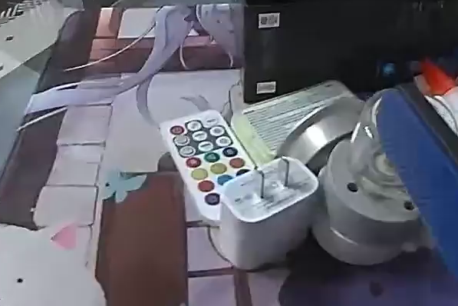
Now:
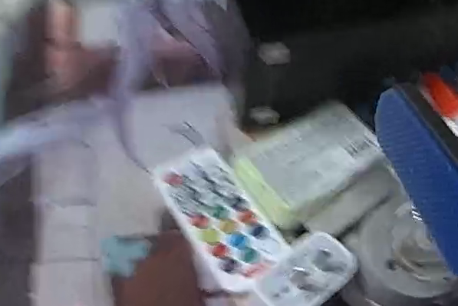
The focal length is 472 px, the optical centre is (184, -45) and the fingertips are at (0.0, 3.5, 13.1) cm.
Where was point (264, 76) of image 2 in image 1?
[259, 42]
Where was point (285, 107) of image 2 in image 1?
[284, 79]
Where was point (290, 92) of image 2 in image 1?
[288, 65]
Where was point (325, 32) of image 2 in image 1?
[315, 0]
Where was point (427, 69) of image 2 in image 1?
[424, 59]
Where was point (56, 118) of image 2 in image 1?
[87, 85]
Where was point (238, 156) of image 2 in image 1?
[237, 116]
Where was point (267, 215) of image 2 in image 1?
[253, 161]
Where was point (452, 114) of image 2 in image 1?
[445, 94]
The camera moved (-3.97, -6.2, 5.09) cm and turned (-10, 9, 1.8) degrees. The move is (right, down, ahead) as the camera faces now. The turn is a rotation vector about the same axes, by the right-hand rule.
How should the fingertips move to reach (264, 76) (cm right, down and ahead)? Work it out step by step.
Same point in image 1: (259, 42)
Lens distortion: small
With the camera's turn undone = (259, 42) rotated by (10, -9, -1.8) degrees = (185, -43)
Disparity in y = -43 − 76 = -119 px
Pixels from centre = -43 − (-45) = 2 px
Depth = (focal length × move down − pixels from centre × move ahead) / disparity = (472 × (-6.2) − 2 × 5.09) / (-119) = (-2926.4 − 10.18) / (-119) = -2936.58 / (-119) = 24.7 cm
Right of the camera ≈ 4.3 cm
Down from the camera ≈ 6.6 cm
Offset = (right, down, depth) − fingertips = (4.3, 6.6, 24.7) − (0.0, 3.5, 13.1) = (4.3, 3.1, 11.6) cm
Would closing now pinch that exact spot? no
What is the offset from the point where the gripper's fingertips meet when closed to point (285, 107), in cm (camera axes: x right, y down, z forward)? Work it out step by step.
Same point in image 1: (284, 79)
Lens distortion: large, but it has little effect on this depth
With the camera's turn undone = (284, 79) rotated by (10, -9, -1.8) degrees = (209, -10)
Disparity in y = -10 − 107 = -117 px
Pixels from centre = -10 − (-45) = 35 px
Depth = (focal length × move down − pixels from centre × move ahead) / disparity = (472 × (-6.2) − 35 × 5.09) / (-117) = (-2926.4 − 178.15) / (-117) = -3104.55 / (-117) = 26.5 cm
Right of the camera ≈ 6.0 cm
Down from the camera ≈ 9.0 cm
Offset = (right, down, depth) − fingertips = (6.0, 9.0, 26.5) − (0.0, 3.5, 13.1) = (6.0, 5.5, 13.4) cm
Would closing now pinch that exact spot? no
